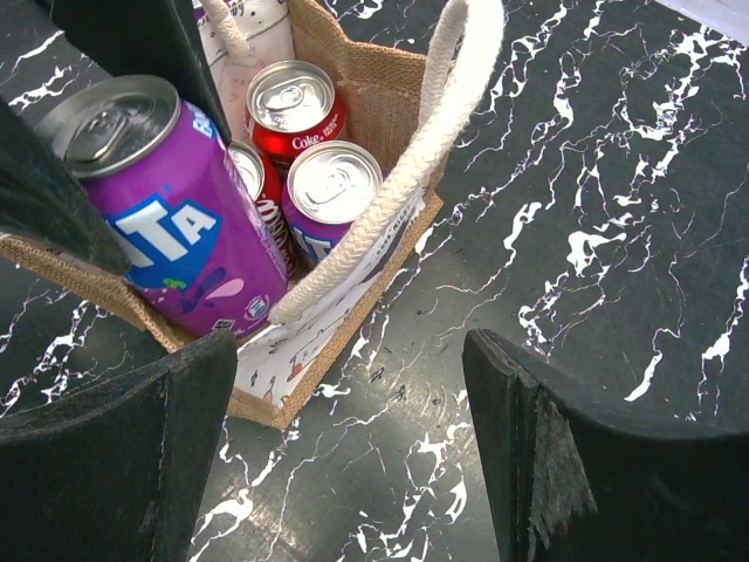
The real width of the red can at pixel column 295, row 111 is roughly 6 centimeters.
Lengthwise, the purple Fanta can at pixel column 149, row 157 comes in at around 12 centimeters.
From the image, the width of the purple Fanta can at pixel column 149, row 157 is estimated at 5 centimeters.
